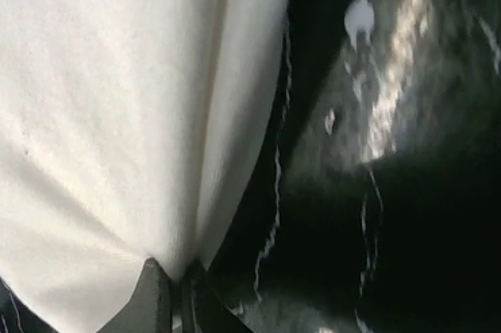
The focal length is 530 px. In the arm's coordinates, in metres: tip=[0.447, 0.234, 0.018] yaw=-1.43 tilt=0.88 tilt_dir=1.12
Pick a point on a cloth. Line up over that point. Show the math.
Cloth: pixel (57, 42)
Where the gripper would land: (200, 259)
Offset right in the picture ≈ -0.046 m
Offset up in the picture ≈ 0.058 m
Picture right, in the arm's axes = (cos(yaw), sin(yaw)) = (cos(-1.43), sin(-1.43)) = (0.140, -0.990)
Picture up, in the arm's axes = (-sin(yaw), cos(yaw)) = (0.990, 0.140)
Move = offset right · picture right + offset up · picture up = -0.046 · (0.140, -0.990) + 0.058 · (0.990, 0.140) = (0.051, 0.054) m
Goal = tip + move = (0.447, 0.234) + (0.051, 0.054) = (0.498, 0.288) m
Length of the move = √(0.051² + 0.054²) = 0.074 m
Lined up before the move (within 0.02 m)? 0.074 ≥ 0.02, so no
